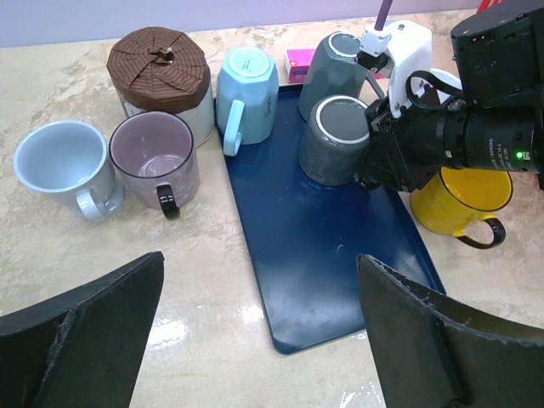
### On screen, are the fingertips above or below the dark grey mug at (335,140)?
Below.

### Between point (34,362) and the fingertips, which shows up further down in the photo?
Point (34,362).

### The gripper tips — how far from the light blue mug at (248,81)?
~11.1 inches.

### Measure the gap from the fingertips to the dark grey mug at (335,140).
~10.3 inches.

